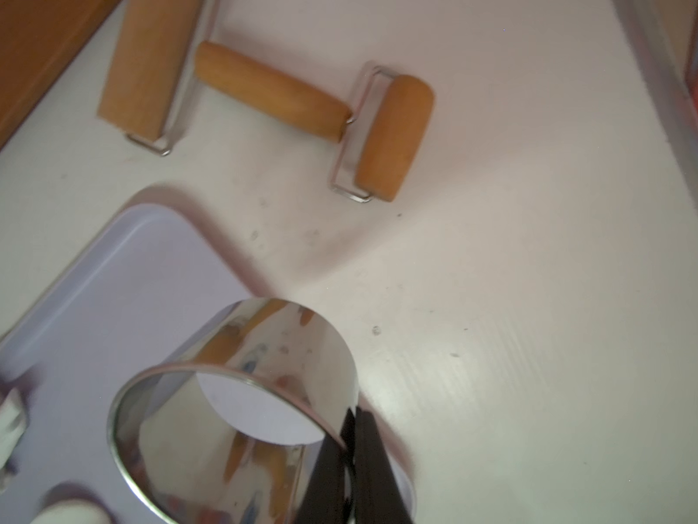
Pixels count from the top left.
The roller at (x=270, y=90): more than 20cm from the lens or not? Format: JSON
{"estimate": false}
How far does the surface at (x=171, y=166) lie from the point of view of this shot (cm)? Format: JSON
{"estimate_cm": 19.7}
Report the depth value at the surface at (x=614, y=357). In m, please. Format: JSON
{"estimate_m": 0.189}
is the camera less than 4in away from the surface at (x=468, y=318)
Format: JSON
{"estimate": false}
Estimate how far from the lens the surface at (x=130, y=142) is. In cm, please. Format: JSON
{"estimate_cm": 19.7}
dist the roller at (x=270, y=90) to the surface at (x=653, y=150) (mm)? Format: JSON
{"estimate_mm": 238}
